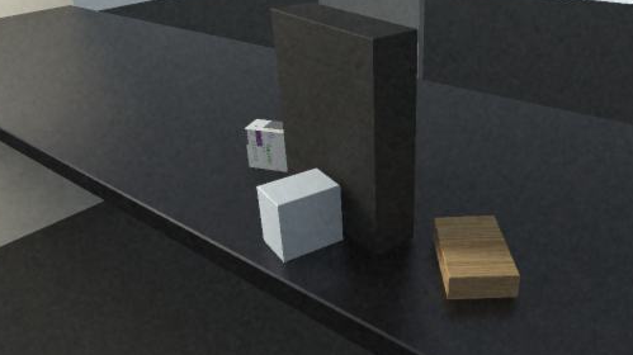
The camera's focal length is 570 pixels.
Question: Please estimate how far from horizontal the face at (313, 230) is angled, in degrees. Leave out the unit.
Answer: 90

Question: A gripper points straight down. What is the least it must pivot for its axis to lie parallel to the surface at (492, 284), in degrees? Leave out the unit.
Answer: 0

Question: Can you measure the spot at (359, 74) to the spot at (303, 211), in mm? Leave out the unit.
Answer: 137

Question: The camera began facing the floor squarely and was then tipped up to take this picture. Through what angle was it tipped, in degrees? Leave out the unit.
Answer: 62

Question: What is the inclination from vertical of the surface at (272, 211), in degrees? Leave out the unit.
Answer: 1

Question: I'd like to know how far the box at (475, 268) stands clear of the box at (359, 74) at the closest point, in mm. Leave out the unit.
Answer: 19

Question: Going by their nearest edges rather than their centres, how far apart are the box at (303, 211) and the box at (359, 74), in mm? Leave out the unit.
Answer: 6

